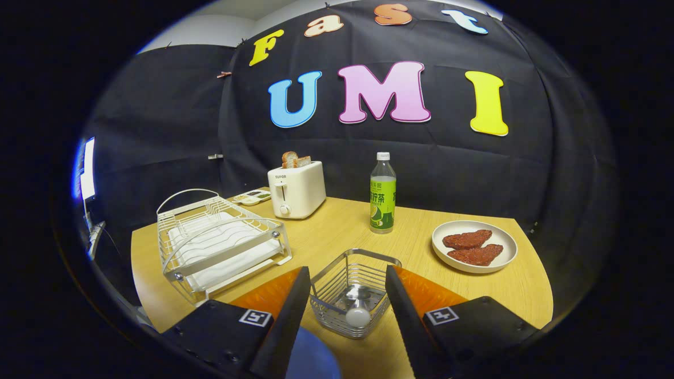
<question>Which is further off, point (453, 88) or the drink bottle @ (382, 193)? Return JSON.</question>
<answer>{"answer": "point (453, 88)"}</answer>
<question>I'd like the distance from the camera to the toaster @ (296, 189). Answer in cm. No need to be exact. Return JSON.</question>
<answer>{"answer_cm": 52}</answer>
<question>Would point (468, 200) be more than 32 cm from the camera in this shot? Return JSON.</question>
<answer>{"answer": true}</answer>
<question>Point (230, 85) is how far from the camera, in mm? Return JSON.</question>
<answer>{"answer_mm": 951}</answer>
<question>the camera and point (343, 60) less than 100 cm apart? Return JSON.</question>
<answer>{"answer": true}</answer>
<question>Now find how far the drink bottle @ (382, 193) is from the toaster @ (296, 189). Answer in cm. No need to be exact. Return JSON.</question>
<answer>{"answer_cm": 24}</answer>
